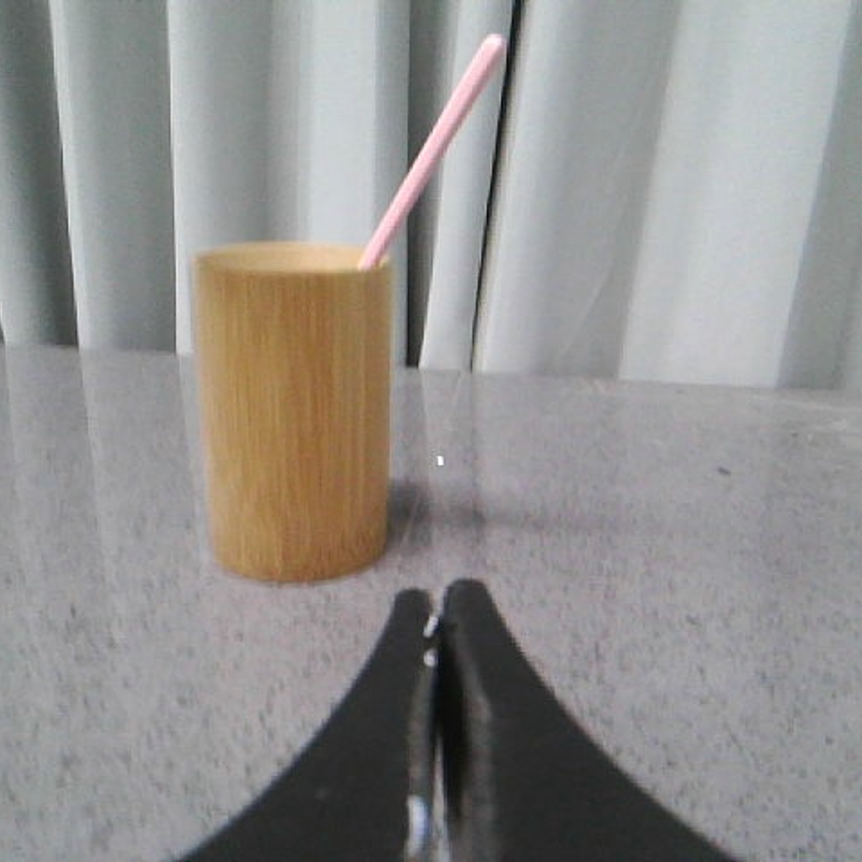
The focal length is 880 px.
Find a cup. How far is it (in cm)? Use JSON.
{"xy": [293, 324], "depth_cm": 33.4}
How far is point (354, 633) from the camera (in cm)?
33.5
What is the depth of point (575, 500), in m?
0.465
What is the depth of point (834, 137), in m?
0.623
